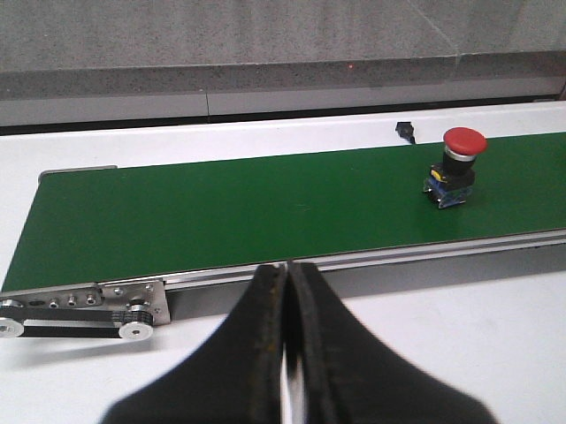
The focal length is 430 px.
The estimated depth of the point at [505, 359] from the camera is 39.3 cm.
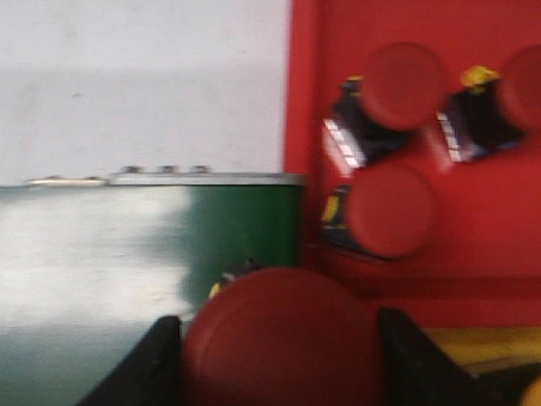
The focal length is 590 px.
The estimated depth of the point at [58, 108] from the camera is 31.2 cm.
